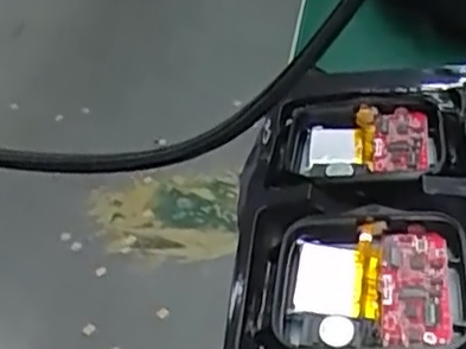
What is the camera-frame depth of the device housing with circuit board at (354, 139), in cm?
20.0
